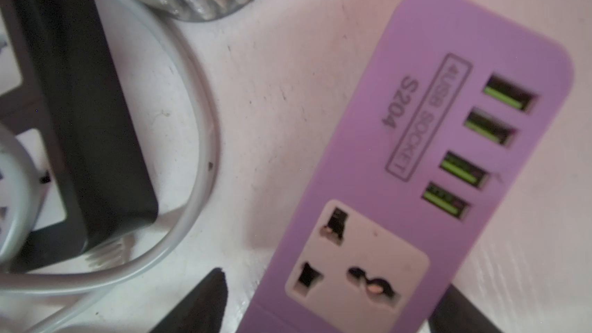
In the tool frame, the up-or-down offset from the tool line to the purple power strip is 7.5 centimetres up.
From the hand's current position, the purple power strip is to the right.
